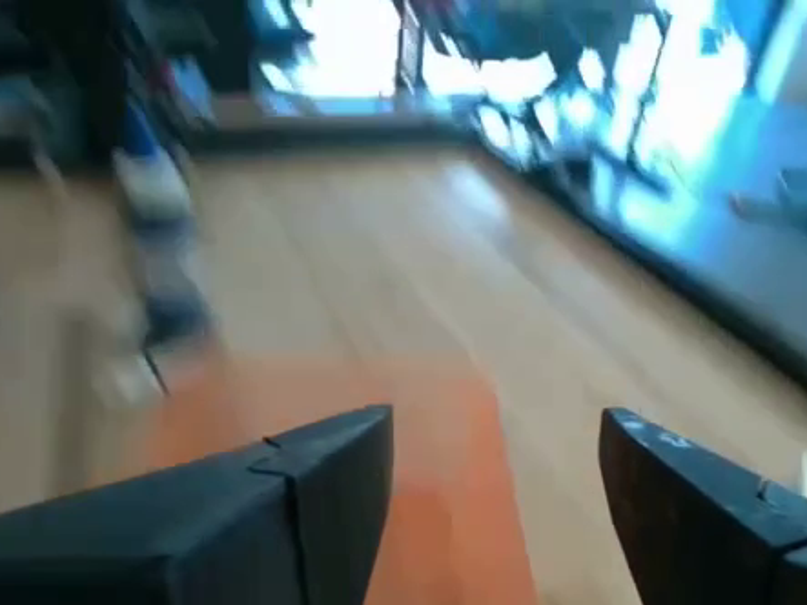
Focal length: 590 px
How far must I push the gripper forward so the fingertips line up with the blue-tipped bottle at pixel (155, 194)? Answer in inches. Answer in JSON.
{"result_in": 8.2}

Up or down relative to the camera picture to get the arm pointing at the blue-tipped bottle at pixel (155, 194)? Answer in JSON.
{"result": "up"}

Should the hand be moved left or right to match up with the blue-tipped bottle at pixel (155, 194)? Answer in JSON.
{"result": "left"}

